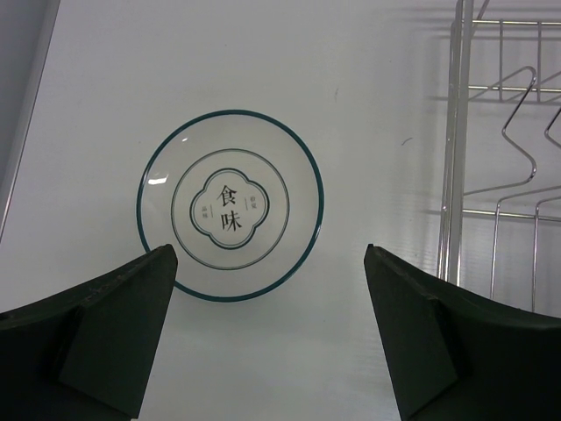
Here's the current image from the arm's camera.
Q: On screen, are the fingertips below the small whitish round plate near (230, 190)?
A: yes
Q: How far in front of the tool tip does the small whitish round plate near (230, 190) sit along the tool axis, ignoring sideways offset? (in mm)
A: 153mm
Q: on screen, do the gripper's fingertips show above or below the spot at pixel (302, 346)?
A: above
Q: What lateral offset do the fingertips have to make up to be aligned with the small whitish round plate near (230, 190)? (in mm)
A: 44mm left
